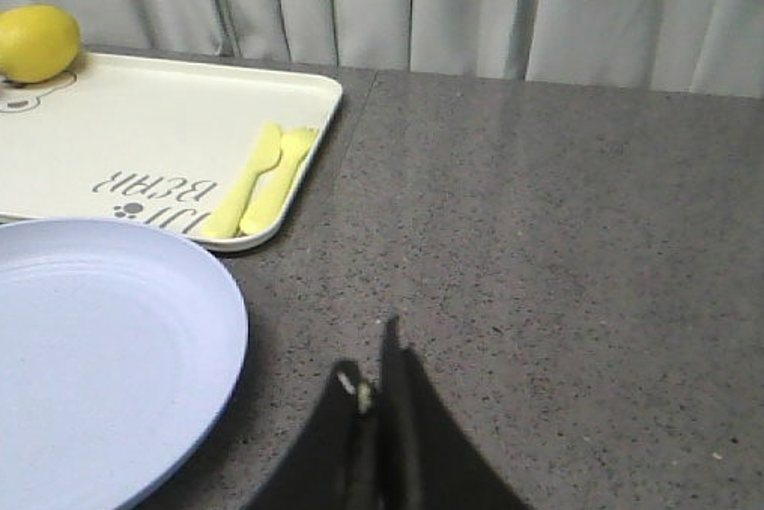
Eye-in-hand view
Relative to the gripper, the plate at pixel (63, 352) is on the left.
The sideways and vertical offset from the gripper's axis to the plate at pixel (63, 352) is 165mm to the left and 141mm down.
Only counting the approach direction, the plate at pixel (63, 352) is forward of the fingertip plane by 250mm.
